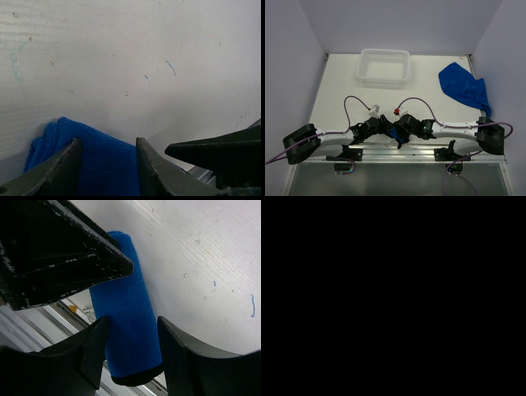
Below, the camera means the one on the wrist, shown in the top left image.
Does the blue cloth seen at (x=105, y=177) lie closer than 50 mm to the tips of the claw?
Yes
